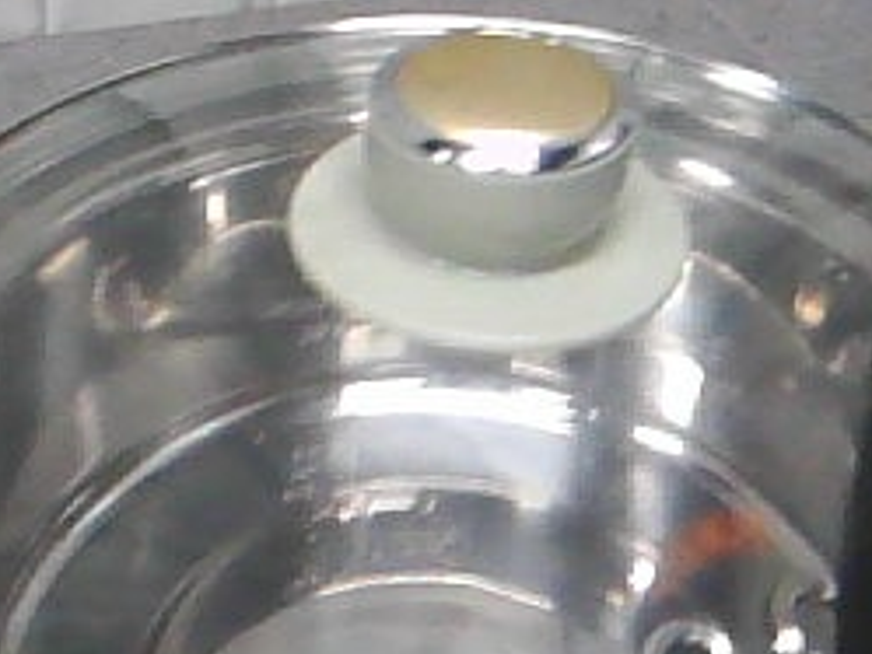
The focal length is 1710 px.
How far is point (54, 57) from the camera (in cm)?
66.9
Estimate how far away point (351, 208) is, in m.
0.30
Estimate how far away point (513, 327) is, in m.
0.28
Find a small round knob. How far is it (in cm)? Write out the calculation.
Position in the image: (492, 131)
Edge pixels: (368, 132), (625, 168)
Size in the image = √((625 - 368)² + (168 - 132)²) = 260 px
Physical size ≈ 4.2 cm
Distance from the camera = focal length × physical size / size in the image = 1710 × 4.2 / 260 = 27.6 cm
